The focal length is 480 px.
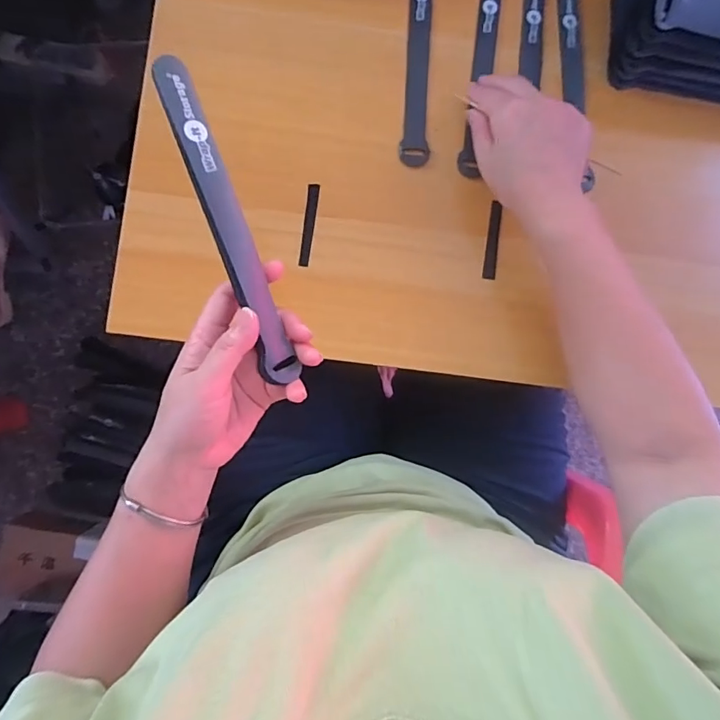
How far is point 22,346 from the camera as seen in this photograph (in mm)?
903

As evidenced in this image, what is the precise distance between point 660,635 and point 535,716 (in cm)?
7.0

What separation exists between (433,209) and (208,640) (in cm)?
36.2

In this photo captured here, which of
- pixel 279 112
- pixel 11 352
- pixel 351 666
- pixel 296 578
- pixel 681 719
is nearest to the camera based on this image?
pixel 681 719

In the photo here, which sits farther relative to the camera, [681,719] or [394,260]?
[394,260]

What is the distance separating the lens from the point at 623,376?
13.56 inches

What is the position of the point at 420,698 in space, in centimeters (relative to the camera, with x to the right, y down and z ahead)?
(2.9, 16.3, 22.9)

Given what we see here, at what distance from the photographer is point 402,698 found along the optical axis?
9.05 inches

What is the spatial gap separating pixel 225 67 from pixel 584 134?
0.977 ft

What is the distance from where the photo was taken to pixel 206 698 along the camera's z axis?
0.215 metres

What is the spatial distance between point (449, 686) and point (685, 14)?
498 mm

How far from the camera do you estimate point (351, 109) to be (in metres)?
0.423

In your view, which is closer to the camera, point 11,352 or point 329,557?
point 329,557

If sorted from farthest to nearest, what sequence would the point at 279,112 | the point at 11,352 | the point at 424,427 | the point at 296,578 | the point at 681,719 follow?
the point at 11,352 → the point at 424,427 → the point at 279,112 → the point at 296,578 → the point at 681,719

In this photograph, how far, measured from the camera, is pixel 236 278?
0.943 ft

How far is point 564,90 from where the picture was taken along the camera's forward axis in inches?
17.41

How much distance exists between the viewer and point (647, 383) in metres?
0.336

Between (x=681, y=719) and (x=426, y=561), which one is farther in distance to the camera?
(x=426, y=561)

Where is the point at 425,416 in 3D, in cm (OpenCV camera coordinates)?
(6.9, 6.0, 50.2)

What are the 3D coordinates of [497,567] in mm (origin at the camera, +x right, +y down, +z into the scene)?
(75, 113, 260)

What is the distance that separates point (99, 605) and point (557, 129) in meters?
0.465

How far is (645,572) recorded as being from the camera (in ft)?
0.897

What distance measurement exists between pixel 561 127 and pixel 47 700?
1.677ft
